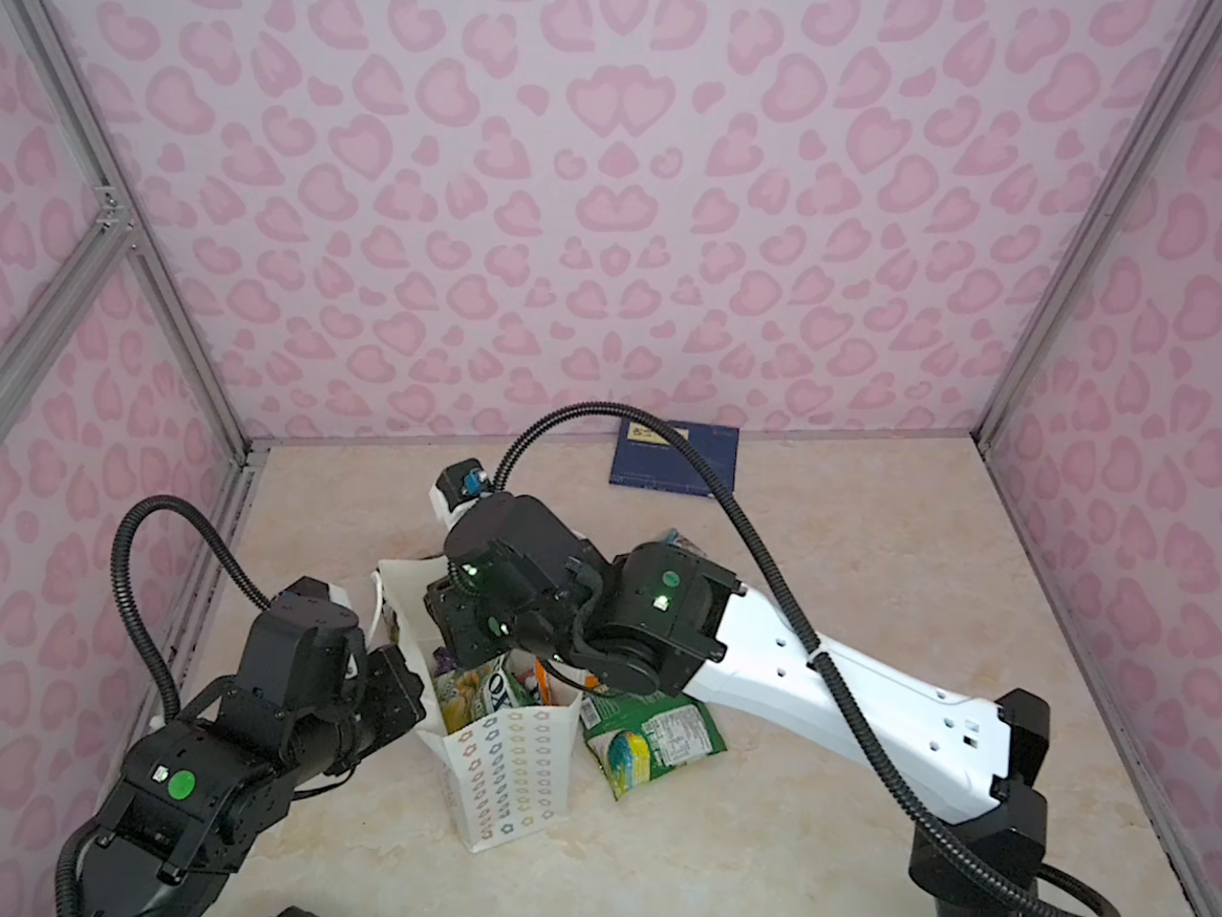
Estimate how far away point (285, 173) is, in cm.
94.0
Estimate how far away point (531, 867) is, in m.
0.832
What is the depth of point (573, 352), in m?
1.143
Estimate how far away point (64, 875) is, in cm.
42.2
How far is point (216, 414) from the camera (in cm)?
117.9
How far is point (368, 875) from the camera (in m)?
0.829
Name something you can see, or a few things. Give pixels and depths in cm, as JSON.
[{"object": "aluminium frame strut", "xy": [103, 231], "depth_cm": 90.2}]
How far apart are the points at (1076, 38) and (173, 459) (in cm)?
120.8
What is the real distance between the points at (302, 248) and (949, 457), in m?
0.990
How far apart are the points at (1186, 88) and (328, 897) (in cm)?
124.8
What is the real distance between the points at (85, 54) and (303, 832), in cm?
86.6
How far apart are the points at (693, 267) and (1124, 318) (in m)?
0.534
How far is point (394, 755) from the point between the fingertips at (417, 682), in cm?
8.1
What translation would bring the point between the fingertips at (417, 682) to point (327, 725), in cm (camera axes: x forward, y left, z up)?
-16.5, 3.0, 0.7
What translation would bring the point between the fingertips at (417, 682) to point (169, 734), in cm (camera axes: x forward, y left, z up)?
-24.3, 9.8, 2.4
